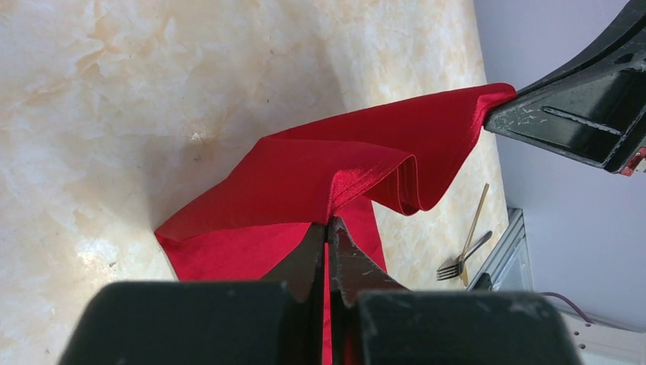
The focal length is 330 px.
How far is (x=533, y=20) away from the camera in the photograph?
568 millimetres

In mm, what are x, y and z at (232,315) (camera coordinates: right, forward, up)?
(-9, 31, -13)

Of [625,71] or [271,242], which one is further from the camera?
[271,242]

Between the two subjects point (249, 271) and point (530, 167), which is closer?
point (249, 271)

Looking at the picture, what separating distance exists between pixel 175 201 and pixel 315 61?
0.657 feet

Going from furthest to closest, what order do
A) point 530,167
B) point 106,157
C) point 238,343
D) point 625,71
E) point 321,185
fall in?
point 530,167
point 106,157
point 625,71
point 321,185
point 238,343

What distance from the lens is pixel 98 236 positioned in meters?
0.232

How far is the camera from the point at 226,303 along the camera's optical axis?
0.105 ft

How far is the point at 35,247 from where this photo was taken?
0.688 ft

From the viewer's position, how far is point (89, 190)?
0.745 feet

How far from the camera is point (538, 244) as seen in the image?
799mm

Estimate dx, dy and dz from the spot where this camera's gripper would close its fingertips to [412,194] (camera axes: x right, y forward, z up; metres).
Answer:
(0.049, 0.043, 0.012)

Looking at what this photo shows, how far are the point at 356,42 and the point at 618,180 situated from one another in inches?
22.90

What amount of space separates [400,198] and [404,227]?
0.967 feet

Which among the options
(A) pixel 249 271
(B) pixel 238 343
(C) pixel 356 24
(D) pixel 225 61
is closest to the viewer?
(B) pixel 238 343

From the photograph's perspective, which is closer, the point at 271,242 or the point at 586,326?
the point at 271,242

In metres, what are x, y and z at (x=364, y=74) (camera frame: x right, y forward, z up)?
(0.044, 0.401, 0.132)

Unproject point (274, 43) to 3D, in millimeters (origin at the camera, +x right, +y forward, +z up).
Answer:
(-52, 316, 134)

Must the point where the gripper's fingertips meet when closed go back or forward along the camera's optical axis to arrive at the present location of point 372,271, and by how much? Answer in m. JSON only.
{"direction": "back", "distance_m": 0.064}

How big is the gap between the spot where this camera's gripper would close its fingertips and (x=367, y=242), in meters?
0.278

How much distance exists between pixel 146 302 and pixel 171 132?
0.843ft

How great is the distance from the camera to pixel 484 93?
208mm

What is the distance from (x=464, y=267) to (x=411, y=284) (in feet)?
0.491

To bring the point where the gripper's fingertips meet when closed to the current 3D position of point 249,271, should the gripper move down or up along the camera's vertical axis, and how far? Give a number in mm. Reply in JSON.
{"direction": "down", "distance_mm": 65}

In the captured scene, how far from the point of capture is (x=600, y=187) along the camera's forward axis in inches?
25.35

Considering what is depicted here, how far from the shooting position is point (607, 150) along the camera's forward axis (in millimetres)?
209

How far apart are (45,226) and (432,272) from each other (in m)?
0.491
